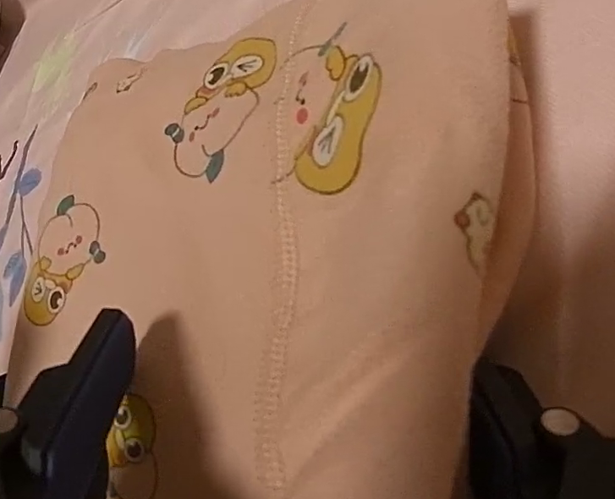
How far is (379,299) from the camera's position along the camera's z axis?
8.5cm

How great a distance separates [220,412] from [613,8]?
0.440 feet

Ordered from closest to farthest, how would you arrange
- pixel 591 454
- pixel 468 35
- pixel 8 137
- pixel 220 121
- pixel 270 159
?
pixel 591 454 < pixel 468 35 < pixel 270 159 < pixel 220 121 < pixel 8 137

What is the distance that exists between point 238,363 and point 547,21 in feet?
0.38

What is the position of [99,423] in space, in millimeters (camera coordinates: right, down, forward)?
(-39, 34, 89)

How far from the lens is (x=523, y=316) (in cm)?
10.2

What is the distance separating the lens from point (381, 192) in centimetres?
9.4

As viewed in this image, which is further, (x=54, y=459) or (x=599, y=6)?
(x=599, y=6)

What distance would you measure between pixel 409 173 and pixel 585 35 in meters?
0.07

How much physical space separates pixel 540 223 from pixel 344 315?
0.05 metres

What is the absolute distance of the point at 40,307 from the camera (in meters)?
0.17

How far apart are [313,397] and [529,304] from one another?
0.05 meters

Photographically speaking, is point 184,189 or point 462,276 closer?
point 462,276

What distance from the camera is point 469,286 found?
0.263 ft

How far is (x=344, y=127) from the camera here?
10.6 cm

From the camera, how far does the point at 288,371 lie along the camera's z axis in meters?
0.09

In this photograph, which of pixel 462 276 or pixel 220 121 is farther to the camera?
pixel 220 121

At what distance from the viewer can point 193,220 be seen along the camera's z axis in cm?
13.6

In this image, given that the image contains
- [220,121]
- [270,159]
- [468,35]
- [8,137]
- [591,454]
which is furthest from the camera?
[8,137]

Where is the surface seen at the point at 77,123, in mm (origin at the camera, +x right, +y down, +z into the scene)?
(-96, -51, 197)

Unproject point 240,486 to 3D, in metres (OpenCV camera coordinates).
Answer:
(-0.012, 0.045, 0.090)

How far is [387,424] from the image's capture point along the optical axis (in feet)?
0.24
